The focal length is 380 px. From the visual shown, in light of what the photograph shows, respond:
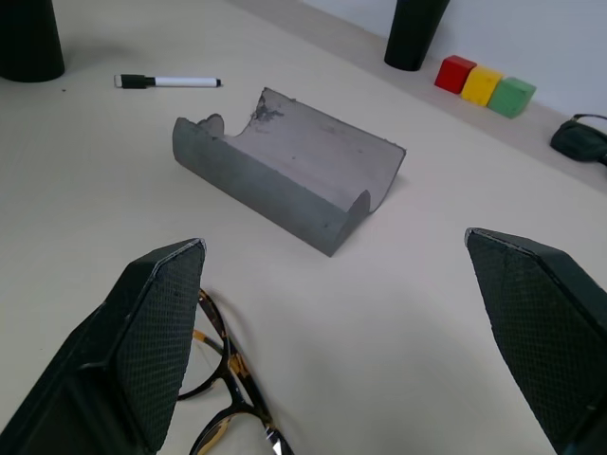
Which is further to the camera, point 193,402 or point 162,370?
point 193,402

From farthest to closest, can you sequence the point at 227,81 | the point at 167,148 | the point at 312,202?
the point at 227,81 > the point at 167,148 > the point at 312,202

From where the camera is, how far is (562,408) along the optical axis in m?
0.066

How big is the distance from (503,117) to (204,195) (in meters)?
0.406

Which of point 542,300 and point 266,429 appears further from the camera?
point 266,429

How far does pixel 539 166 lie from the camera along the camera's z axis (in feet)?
1.259

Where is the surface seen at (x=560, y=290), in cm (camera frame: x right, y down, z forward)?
(4.8, 1.2, 6.6)

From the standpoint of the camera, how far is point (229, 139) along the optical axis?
32.3cm

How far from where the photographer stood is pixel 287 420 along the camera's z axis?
161mm

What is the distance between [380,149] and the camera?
30.4 centimetres

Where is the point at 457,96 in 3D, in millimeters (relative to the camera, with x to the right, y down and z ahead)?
(220, -178, 505)

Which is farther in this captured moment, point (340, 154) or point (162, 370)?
point (340, 154)

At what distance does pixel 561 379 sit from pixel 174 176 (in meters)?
0.264

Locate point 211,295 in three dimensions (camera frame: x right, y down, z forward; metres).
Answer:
(-0.046, 0.038, 0.205)

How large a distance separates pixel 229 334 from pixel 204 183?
0.130m

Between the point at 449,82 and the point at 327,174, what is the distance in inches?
12.27

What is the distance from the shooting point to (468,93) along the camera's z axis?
494mm

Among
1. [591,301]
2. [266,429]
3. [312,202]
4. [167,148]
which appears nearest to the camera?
[591,301]

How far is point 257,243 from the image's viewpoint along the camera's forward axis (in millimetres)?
241

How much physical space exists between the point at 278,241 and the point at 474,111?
0.366 metres

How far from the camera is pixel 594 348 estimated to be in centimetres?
5.9

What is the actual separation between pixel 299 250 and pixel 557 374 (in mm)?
180

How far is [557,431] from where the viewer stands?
2.64 inches
